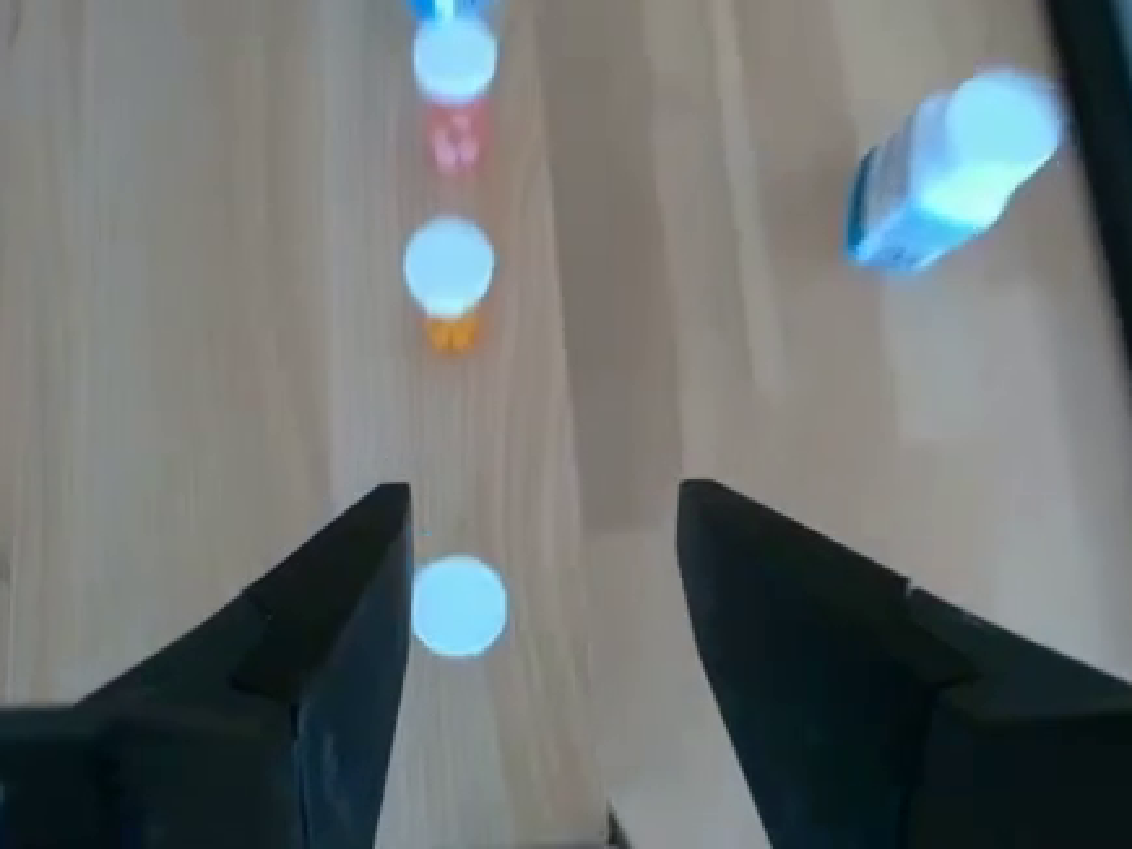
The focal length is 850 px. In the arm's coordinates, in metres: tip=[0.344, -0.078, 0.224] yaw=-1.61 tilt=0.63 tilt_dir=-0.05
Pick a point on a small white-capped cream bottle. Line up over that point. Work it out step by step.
Small white-capped cream bottle: at (459, 602)
Going straight down, the gripper lands at: (502, 568)
Gap right in the image ≈ -0.012 m
Gap up in the image ≈ -0.009 m
Image right, in the arm's axes = (cos(yaw), sin(yaw)) = (cos(-1.61), sin(-1.61)) = (-0.039, -0.999)
Image up, in the arm's axes = (-sin(yaw), cos(yaw)) = (0.999, -0.039)
Move = gap right × image right + gap up × image up = -0.012 × (-0.039, -0.999) + (-0.009) × (0.999, -0.039) = (-0.009, 0.012) m
Target = tip + move = (0.344, -0.078) + (-0.009, 0.012) = (0.335, -0.066) m
Distance to move = √((-0.009)² + 0.012²) = 0.015 m
Already lined up (within 0.02 m)? 0.015 < 0.02, so yes
